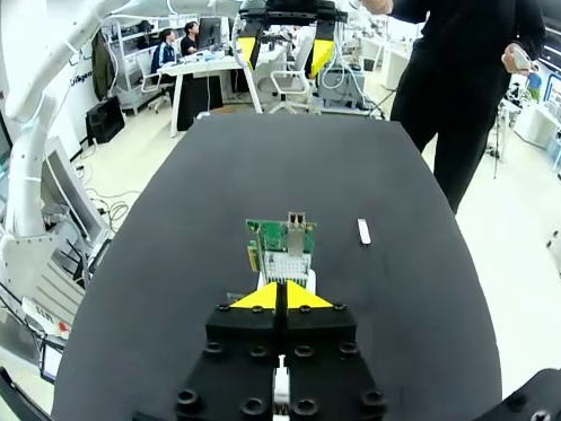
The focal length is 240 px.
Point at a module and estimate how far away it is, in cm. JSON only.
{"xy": [282, 244], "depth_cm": 23.0}
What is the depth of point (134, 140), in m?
2.284
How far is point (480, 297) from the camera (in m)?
0.269
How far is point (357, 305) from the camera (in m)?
0.293
